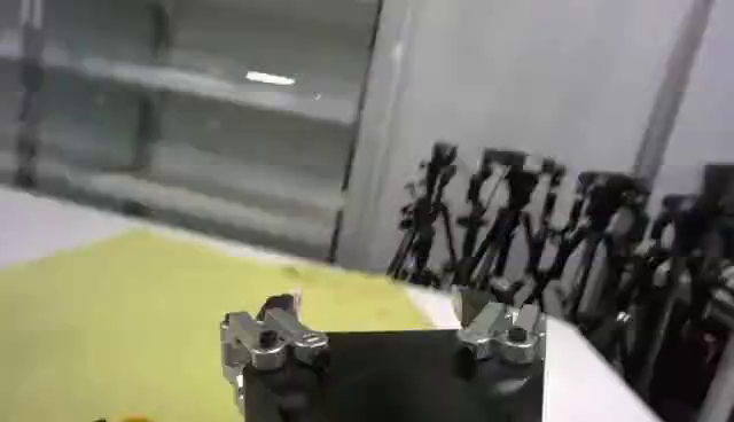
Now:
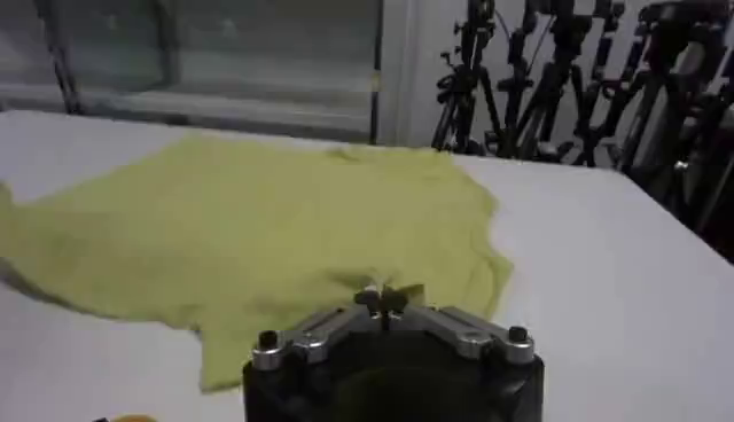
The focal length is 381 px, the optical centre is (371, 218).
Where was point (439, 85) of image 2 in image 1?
[403, 211]
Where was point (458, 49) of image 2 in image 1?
[422, 183]
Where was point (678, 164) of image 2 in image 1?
[619, 315]
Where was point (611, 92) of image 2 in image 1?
[558, 239]
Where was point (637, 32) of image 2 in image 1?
[577, 191]
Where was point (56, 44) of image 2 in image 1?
[29, 117]
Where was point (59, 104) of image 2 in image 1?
[11, 171]
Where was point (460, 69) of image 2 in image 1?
[423, 201]
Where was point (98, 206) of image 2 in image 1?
out of view
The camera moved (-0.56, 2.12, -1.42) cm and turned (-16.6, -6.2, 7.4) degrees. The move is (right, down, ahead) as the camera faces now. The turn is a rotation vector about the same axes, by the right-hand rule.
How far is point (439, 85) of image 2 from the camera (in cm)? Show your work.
In image 1: (403, 211)
Lens distortion: small
With the camera's turn undone = (403, 211) rotated by (16.6, 6.2, -7.4) degrees = (439, 89)
Parallax in y = 89 − 85 = 4 px, too small to triangulate
Estimated depth ≈ 132.0 cm
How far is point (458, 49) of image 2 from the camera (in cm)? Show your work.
In image 1: (422, 183)
Lens distortion: small
With the camera's turn undone = (422, 183) rotated by (16.6, 6.2, -7.4) degrees = (457, 53)
Parallax in y = 53 − 49 = 4 px, too small to triangulate
Estimated depth ≈ 114.8 cm
